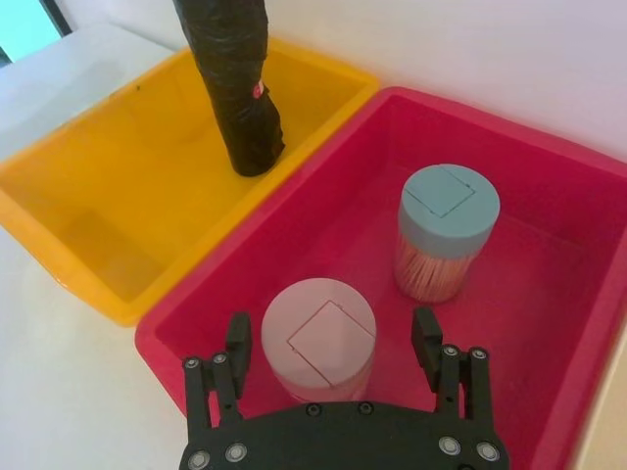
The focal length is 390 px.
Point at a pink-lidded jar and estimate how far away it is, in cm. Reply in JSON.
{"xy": [318, 338], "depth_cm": 17.9}
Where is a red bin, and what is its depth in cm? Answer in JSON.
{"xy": [549, 236], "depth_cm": 29.8}
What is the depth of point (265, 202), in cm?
26.1
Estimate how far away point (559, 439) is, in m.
0.17
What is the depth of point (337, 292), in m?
0.19
